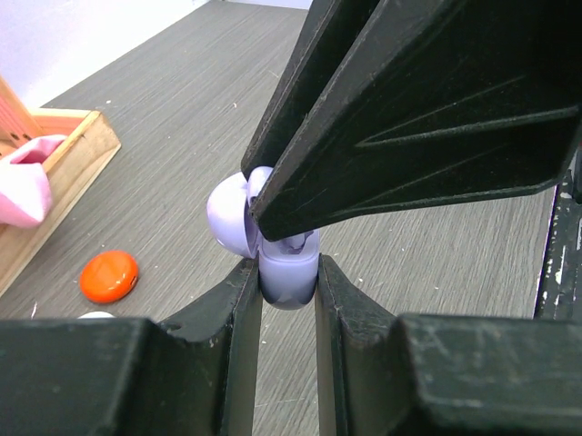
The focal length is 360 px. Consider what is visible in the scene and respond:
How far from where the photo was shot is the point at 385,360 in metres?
0.044

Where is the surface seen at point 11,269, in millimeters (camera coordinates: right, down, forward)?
(-269, 48, 338)

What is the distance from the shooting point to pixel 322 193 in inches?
3.71

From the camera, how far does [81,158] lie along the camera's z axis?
40.4cm

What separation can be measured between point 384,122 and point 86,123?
430mm

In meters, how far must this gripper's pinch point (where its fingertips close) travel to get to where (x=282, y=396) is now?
0.147

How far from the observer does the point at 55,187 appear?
37.5cm

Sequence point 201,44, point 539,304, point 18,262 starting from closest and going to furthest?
point 539,304 → point 18,262 → point 201,44

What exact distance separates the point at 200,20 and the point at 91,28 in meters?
0.210

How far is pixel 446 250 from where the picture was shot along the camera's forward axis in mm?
310

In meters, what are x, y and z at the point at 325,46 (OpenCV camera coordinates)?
(0.008, -0.043, 0.088)

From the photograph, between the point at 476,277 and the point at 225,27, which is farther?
the point at 225,27

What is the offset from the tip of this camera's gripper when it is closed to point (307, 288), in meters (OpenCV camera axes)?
(0.008, 0.006, -0.032)

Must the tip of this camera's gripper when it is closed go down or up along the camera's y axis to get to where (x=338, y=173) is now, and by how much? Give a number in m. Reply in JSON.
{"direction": "up", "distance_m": 0.029}

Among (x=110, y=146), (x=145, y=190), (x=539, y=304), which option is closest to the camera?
(x=539, y=304)

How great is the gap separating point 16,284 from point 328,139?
384 mm

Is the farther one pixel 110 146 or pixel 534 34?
pixel 110 146

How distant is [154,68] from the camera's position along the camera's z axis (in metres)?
0.607

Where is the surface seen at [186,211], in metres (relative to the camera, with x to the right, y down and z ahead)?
(-0.110, -0.009, 0.376)

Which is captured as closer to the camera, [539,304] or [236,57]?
[539,304]

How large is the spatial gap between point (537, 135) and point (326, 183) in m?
0.053

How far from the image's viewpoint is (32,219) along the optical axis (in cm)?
29.9

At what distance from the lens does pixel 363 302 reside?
0.092m

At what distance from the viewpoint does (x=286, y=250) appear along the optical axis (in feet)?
0.368

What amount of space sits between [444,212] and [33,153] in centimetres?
42.7

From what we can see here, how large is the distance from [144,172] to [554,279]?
0.427 meters

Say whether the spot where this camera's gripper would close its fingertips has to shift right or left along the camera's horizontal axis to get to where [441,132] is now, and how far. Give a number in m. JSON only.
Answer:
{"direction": "right", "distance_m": 0.037}
